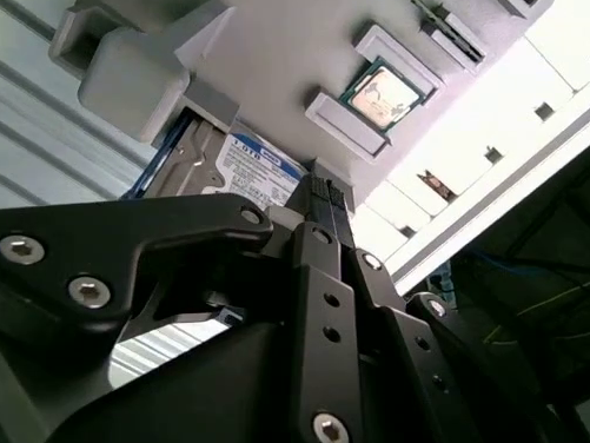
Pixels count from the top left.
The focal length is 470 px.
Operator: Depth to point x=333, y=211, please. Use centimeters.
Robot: Looks like 15.1 cm.
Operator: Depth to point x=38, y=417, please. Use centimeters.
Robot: Looks like 6.2 cm.
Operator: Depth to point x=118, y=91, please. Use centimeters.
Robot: Looks like 15.7 cm.
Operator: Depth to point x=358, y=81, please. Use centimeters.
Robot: Looks like 28.4 cm.
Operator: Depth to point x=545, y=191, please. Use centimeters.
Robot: Looks like 118.4 cm.
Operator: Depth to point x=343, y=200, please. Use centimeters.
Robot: Looks like 16.1 cm.
